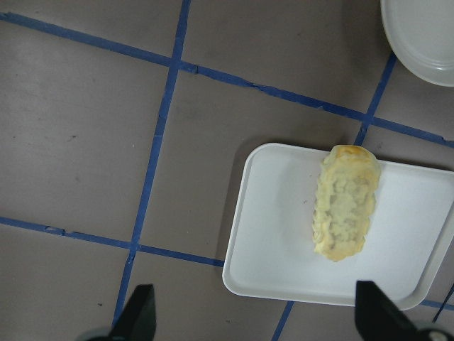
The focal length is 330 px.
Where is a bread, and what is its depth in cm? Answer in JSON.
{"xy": [349, 177], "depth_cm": 36.5}
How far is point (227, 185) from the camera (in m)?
0.41
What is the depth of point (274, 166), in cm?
40.6
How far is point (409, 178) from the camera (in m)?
0.42
